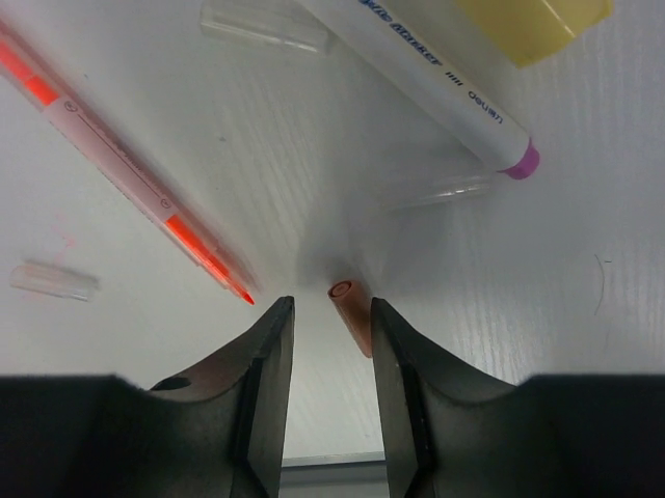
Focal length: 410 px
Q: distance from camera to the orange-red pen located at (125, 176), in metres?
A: Roughly 0.137 metres.
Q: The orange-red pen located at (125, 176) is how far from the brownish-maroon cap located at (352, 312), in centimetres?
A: Roughly 9.3 centimetres.
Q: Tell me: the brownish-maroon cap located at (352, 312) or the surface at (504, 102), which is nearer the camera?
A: The surface at (504, 102).
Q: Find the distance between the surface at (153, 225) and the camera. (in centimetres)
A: Roughly 15.2 centimetres.
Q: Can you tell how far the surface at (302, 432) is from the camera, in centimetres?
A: Roughly 21.0 centimetres.
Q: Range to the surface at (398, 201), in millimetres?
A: Roughly 135 millimetres.
